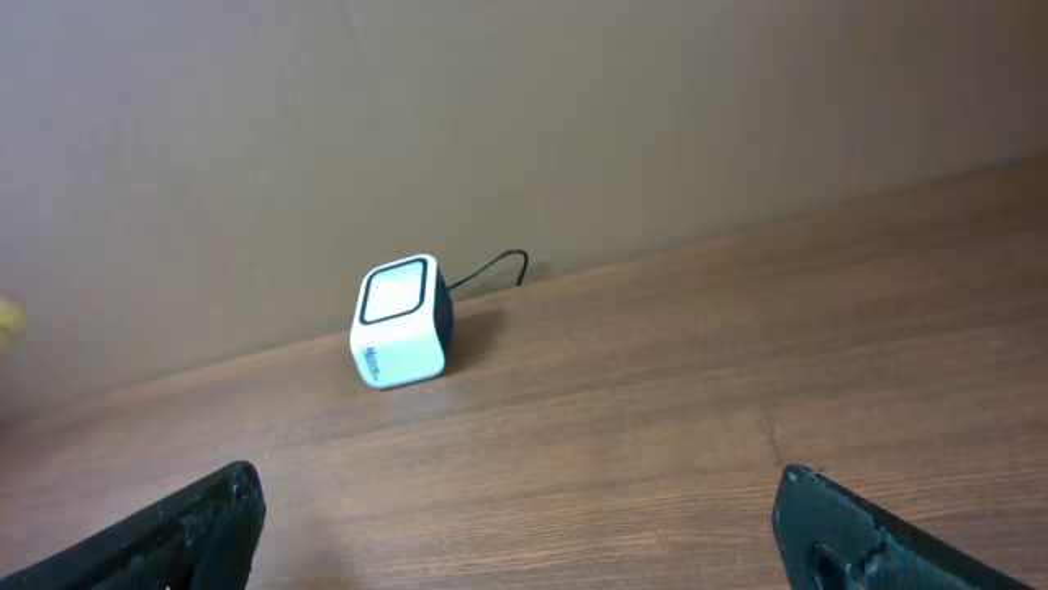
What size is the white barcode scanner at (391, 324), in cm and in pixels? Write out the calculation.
Real span ≈ 10.5 cm
Edge pixels: (348, 335), (452, 309)
Span in pixels = √((452 - 348)² + (335 - 309)²) = 107 px
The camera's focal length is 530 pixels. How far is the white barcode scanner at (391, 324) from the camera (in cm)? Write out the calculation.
Distance from the camera = focal length × real span / span in pixels = 530 × 10.5 / 107 = 52.0 cm
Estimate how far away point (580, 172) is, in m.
0.596
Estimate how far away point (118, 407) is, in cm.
72.1
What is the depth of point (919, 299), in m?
0.394
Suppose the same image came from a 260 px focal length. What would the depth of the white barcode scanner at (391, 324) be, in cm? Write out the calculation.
Distance from the camera = focal length × real span / span in pixels = 260 × 10.5 / 107 = 25.5 cm
